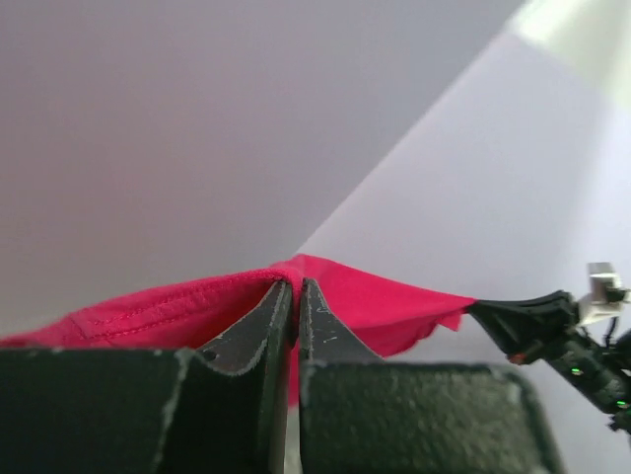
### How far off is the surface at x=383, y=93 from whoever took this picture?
69.3 cm

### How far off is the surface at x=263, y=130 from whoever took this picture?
58.6 cm

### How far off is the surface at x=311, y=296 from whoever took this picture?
12.0 cm

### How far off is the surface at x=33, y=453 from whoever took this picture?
2.9 cm

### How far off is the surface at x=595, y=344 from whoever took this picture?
46.7 cm

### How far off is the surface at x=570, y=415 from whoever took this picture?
67.6 cm

